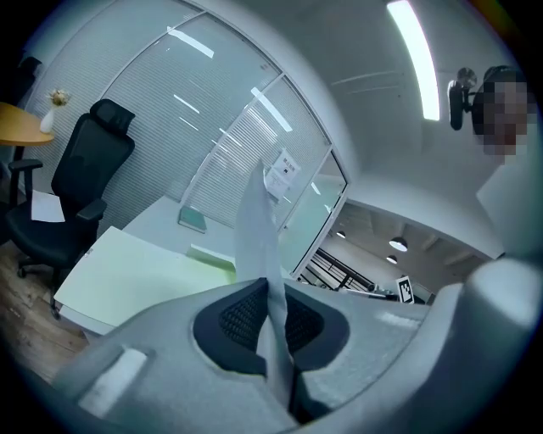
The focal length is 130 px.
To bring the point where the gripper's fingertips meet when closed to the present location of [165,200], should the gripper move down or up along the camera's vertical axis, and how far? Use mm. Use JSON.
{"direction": "up", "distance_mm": 166}

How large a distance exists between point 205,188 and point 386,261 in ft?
21.429

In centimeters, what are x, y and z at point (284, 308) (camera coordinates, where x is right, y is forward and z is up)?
(1.1, 8.7, -7.3)

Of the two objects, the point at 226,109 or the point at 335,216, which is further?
the point at 335,216

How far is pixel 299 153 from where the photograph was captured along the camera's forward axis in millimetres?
1345

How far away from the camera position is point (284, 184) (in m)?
1.376

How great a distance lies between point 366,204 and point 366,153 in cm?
116.7

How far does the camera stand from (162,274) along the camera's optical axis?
0.307 meters

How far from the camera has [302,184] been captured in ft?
4.975

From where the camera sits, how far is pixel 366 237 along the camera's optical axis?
472.3 cm

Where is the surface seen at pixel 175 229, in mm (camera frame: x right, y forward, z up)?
(-487, 569, -68)

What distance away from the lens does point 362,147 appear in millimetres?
1994

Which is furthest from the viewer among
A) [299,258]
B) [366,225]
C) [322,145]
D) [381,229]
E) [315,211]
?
[366,225]

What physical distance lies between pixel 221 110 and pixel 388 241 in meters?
6.222

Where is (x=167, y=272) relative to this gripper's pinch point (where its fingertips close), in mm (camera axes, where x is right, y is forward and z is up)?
(-338, 218, -129)

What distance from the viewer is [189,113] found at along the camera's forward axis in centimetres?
71.1

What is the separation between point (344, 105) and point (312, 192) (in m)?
1.507

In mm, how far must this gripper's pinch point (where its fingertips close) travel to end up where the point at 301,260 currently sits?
2259

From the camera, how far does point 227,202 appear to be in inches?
44.10

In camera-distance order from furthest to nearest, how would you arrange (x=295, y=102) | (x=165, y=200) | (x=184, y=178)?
(x=295, y=102), (x=184, y=178), (x=165, y=200)

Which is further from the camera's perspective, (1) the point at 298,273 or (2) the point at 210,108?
(1) the point at 298,273

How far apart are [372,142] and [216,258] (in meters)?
3.392

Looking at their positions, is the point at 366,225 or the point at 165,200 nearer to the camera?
the point at 165,200

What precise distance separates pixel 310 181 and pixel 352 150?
3.834 feet

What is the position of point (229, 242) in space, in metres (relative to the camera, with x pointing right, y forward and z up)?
(-0.282, 0.857, -0.186)

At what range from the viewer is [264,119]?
1011mm

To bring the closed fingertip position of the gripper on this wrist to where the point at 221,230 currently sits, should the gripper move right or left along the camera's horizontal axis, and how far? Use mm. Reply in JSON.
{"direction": "left", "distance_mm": 394}
